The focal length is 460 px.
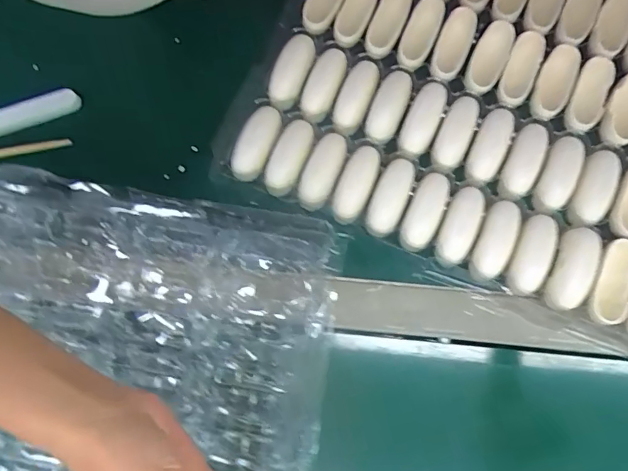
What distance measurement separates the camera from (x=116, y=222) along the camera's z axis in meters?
0.373

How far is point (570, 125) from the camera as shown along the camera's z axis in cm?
39.9

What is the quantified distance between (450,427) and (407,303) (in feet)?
0.819

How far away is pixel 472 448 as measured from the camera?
0.526 meters

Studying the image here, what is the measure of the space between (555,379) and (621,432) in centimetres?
7.6

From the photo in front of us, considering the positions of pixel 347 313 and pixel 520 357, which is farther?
pixel 520 357

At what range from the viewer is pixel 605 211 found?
377mm

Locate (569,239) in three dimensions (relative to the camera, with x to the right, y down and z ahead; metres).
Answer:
(0.206, 0.003, 0.372)

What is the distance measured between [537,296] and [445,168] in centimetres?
13.0

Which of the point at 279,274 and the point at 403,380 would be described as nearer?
the point at 279,274

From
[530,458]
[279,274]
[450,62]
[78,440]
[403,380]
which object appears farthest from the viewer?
[403,380]

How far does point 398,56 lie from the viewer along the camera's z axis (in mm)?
414

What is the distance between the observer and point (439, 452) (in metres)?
0.544

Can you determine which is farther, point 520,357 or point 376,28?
point 520,357

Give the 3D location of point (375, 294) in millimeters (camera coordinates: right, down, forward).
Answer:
(52, 50, 390)

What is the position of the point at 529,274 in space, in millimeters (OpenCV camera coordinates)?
(171, 31, 368)

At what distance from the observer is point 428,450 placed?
1.810 feet

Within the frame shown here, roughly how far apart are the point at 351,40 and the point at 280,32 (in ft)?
0.232

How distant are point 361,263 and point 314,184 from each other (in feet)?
0.278

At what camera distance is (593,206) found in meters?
0.379

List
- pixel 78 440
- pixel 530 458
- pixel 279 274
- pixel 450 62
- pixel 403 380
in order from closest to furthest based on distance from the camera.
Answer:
1. pixel 78 440
2. pixel 279 274
3. pixel 450 62
4. pixel 530 458
5. pixel 403 380

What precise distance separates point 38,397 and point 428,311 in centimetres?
28.2

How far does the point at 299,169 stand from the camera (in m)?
0.395
